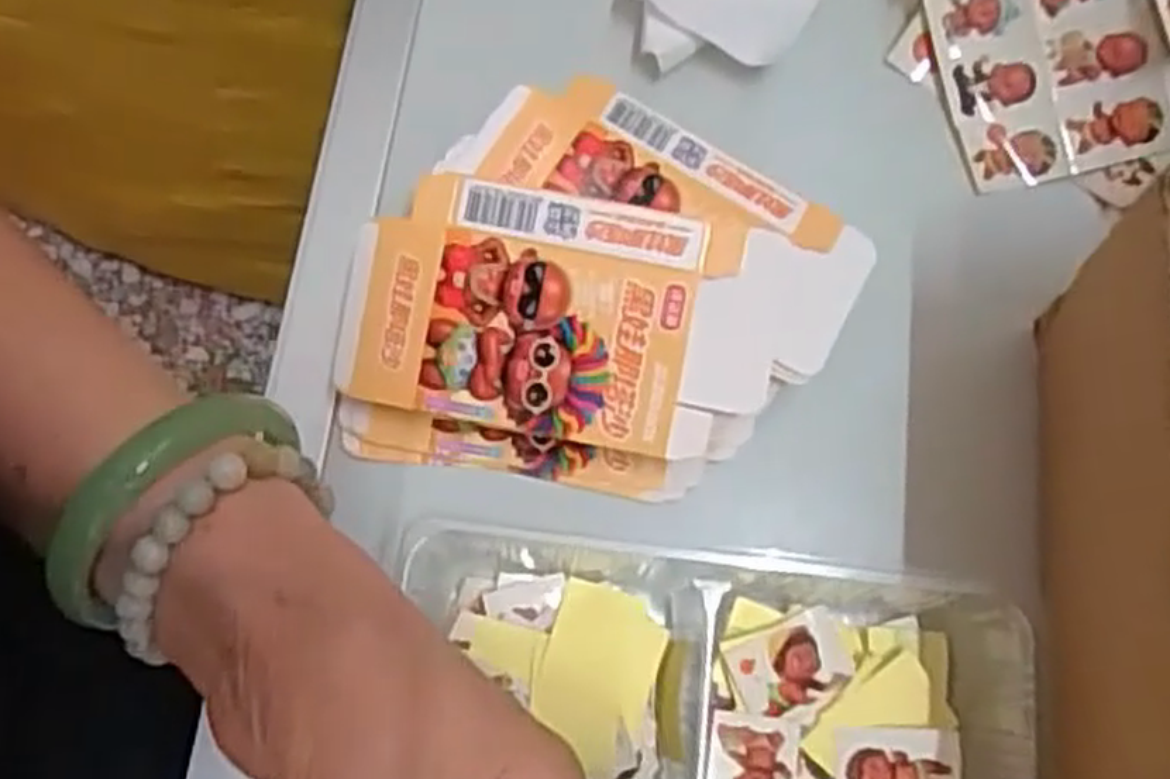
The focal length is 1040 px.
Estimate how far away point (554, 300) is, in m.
0.360
